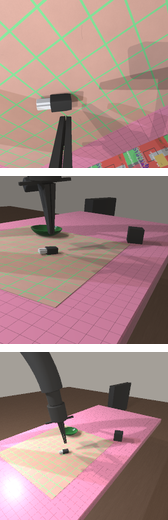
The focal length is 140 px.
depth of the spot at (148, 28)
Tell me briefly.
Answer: Approximately 0.130 metres.
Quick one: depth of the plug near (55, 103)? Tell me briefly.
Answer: 0.146 metres.
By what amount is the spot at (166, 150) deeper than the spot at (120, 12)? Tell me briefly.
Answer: 0.389 metres.
